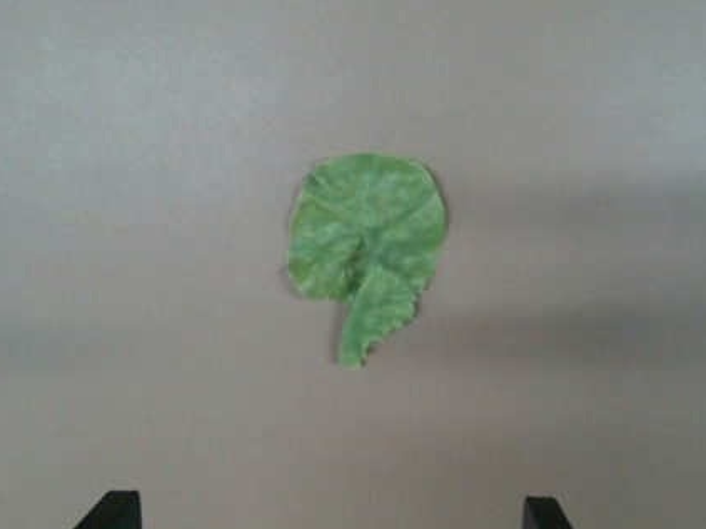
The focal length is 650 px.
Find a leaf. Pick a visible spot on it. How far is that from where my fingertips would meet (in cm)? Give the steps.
Where the fingertips would meet: at (333, 528), depth ≈ 16.4 cm
Leaf: at (371, 217), depth ≈ 44.0 cm
Ahead = object depth − fingertip depth = 44.0 − 16.4 = 27.6 cm
Right of the fingertips ≈ 0.8 cm
Down from the fingertips ≈ -10.7 cm
Total distance = √(ahead² + right² + down²) = √(27.6² + 0.8² + (-10.7)²) = 29.6 cm
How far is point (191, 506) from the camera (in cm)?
48.7
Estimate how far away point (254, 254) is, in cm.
45.0
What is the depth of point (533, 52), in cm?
42.3
